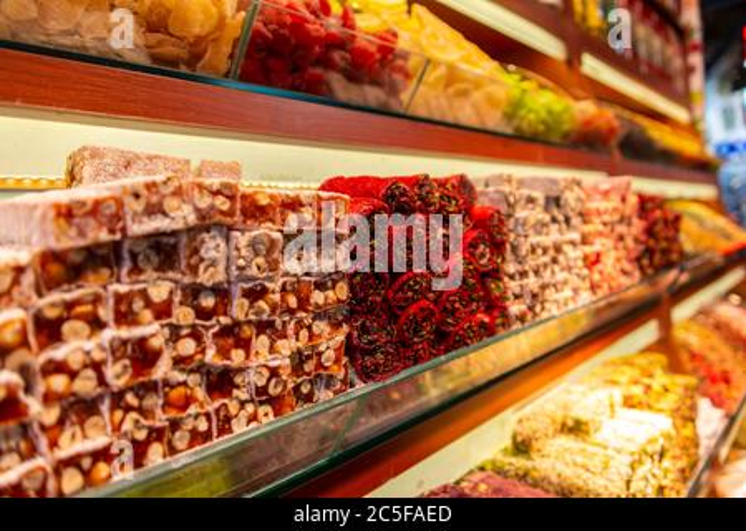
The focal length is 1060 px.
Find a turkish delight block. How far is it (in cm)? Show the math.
Pixel: (120, 165)
Opposite edges: (67, 168), (189, 165)
Apparent size = sqrt((189 - 67)^2 + (168 - 165)^2) = 122 px
Real size: about 12.0 cm
Distance from the camera = focal length * real size / apparent size = 1060 * 12.0 / 122 = 104.3 cm
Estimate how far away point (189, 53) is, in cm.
114.3
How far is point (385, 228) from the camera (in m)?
1.11
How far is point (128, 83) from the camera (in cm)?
109.3
